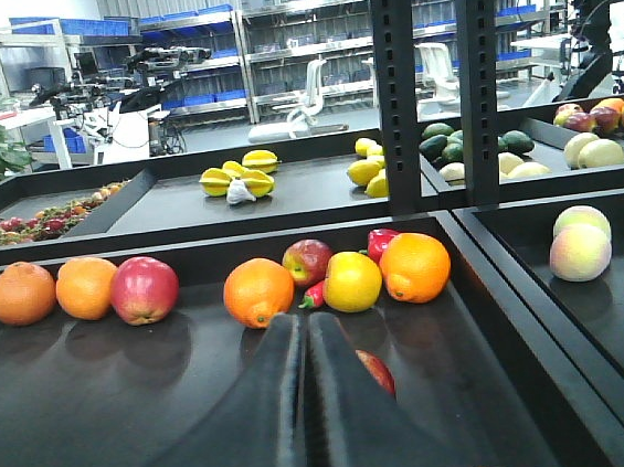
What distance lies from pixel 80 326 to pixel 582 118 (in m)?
1.248

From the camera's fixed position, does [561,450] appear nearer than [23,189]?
Yes

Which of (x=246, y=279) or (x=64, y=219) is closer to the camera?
(x=246, y=279)

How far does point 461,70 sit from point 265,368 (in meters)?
0.830

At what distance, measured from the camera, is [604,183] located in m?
0.951

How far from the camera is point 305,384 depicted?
0.107m

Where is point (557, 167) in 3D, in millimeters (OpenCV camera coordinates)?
(545, -148, 1228)

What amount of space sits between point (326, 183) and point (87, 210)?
60.7cm

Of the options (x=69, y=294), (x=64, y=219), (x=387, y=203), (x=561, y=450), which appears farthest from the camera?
(x=64, y=219)

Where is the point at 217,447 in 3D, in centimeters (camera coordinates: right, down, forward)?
(-1.2, 2.7, 6.9)

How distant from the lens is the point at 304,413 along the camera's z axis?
112mm

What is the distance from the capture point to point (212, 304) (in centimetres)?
83.2

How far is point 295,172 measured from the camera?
5.006 ft

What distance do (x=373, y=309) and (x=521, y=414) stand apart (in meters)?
0.263

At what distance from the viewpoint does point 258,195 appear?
1326mm

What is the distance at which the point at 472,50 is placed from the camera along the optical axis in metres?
0.800

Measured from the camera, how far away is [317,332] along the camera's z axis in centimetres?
10.6

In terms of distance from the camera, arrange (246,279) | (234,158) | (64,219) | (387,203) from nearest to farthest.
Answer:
1. (246,279)
2. (387,203)
3. (64,219)
4. (234,158)

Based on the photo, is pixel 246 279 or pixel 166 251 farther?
pixel 166 251

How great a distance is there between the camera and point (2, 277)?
82.6 centimetres

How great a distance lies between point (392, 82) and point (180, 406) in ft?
1.774

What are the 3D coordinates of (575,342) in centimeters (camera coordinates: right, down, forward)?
(23.8, 9.8, 50.3)

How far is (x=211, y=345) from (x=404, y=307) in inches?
10.30
